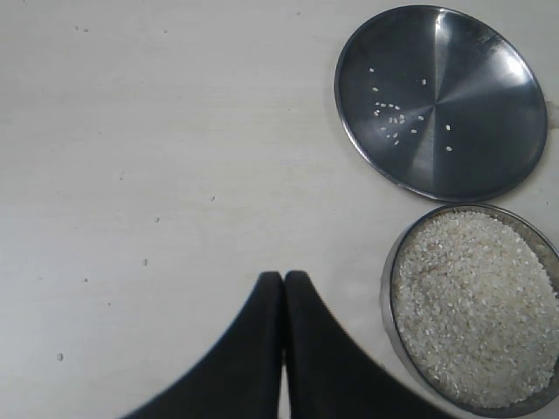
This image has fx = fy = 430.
Query: Can you see if the bowl at (548, 255) is left of the fingertips? Yes or no?
Result: no
Query: Robot self-check: advance 10 cm in gripper direction; still short of the bowl at (548, 255)? Yes or no?
Result: yes
